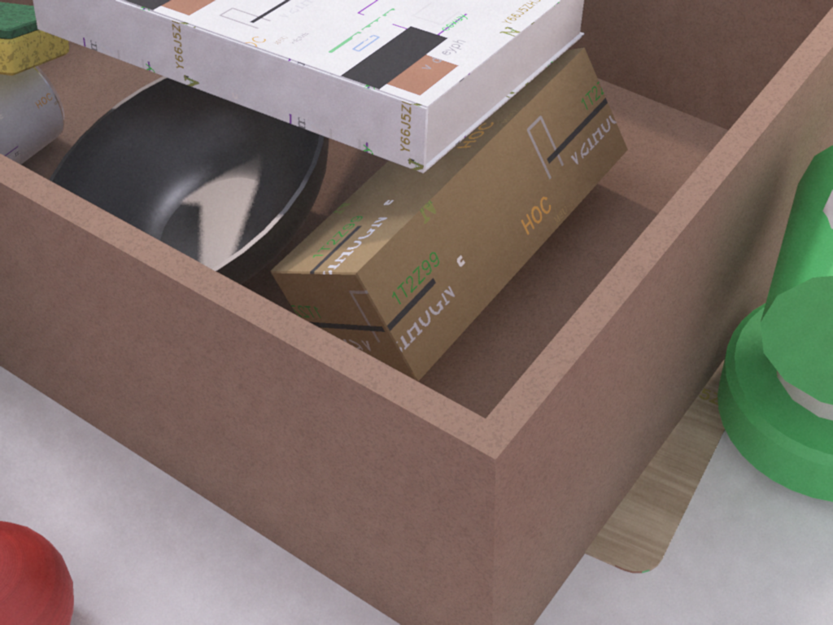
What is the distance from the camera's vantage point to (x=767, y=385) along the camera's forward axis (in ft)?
2.045

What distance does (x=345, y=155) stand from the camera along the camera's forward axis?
79.7cm

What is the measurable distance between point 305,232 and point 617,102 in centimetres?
22.3

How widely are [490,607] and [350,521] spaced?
71 millimetres

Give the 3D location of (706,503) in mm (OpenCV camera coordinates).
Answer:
(140, 92, 623)

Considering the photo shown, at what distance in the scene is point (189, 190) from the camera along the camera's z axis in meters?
0.763

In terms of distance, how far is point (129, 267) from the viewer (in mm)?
517

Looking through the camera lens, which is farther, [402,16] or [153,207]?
[153,207]

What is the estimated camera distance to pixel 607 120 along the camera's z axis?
0.727 m

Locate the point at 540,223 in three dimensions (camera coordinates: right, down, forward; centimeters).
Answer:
(6.7, -4.8, 69.1)

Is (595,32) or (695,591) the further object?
(595,32)

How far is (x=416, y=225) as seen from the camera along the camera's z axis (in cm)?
62.8

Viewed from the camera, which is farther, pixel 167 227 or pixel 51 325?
pixel 167 227

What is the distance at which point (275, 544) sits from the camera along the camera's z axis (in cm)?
61.6

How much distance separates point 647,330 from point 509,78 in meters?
0.188

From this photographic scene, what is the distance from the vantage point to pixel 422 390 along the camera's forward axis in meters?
0.460

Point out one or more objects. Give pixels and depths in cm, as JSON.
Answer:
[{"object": "box", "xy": [455, 222], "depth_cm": 64.7}]

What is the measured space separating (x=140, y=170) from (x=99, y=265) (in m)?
0.246
